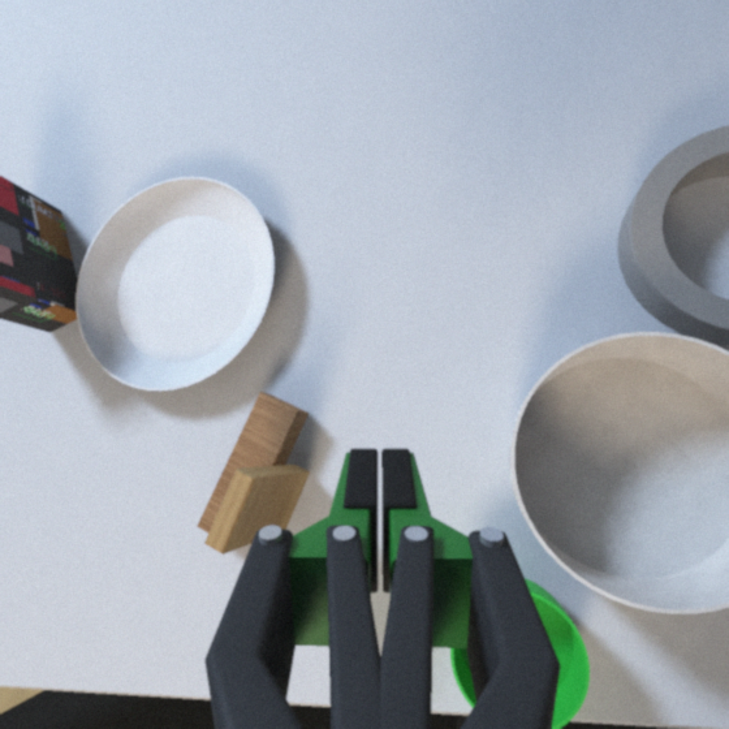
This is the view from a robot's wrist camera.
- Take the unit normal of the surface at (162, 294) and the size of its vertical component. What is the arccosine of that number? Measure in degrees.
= 0
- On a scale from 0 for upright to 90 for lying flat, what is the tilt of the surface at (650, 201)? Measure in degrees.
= 90
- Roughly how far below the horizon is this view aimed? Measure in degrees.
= 73
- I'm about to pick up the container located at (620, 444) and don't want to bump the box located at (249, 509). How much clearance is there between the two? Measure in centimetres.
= 10.6
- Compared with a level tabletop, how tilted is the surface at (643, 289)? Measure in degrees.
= 90
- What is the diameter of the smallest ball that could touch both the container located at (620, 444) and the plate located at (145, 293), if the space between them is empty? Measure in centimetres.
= 14.9
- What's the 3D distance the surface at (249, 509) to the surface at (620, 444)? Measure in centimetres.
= 17.6
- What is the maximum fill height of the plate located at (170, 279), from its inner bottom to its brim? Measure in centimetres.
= 1.4
